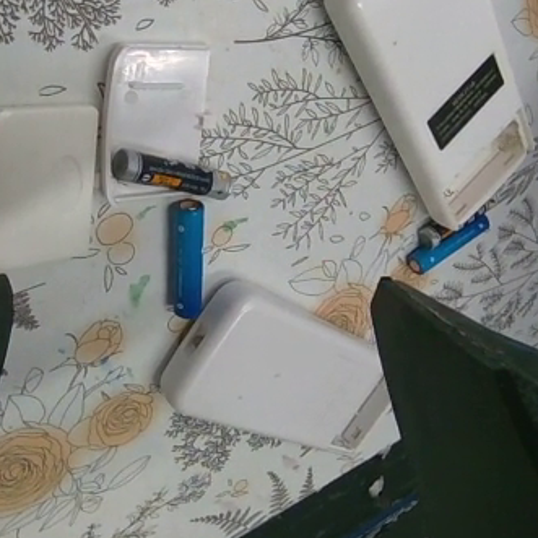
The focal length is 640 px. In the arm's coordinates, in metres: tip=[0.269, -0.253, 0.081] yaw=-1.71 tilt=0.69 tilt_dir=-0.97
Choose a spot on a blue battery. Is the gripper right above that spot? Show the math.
Blue battery: at (187, 255)
Going straight down, the gripper lands at: (93, 204)
Gap right in the image ≈ 0.031 m
Gap up in the image ≈ -0.024 m
Image right, in the arm's axes = (cos(yaw), sin(yaw)) = (cos(-1.71), sin(-1.71)) = (-0.139, -0.990)
Image up, in the arm's axes = (-sin(yaw), cos(yaw)) = (0.990, -0.139)
Move = gap right × image right + gap up × image up = 0.031 × (-0.139, -0.990) + (-0.024) × (0.990, -0.139) = (-0.028, -0.027) m
Goal = tip + move = (0.269, -0.253) + (-0.028, -0.027) = (0.241, -0.280) m
Length of the move = √((-0.028)² + (-0.027)²) = 0.039 m
Lined up (within 0.02 m)? 0.039 ≥ 0.02, so no
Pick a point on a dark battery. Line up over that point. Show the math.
Dark battery: at (166, 169)
Going straight down, the gripper lands at: (93, 204)
Gap right in the image ≈ 0.021 m
Gap up in the image ≈ 0.010 m
Image right, in the arm's axes = (cos(yaw), sin(yaw)) = (cos(-1.71), sin(-1.71)) = (-0.139, -0.990)
Image up, in the arm's axes = (-sin(yaw), cos(yaw)) = (0.990, -0.139)
Move = gap right × image right + gap up × image up = 0.021 × (-0.139, -0.990) + 0.010 × (0.990, -0.139) = (0.007, -0.022) m
Goal = tip + move = (0.269, -0.253) + (0.007, -0.022) = (0.276, -0.275) m
Length of the move = √(0.007² + (-0.022)²) = 0.023 m
Already lined up (within 0.02 m)? 0.023 ≥ 0.02, so no
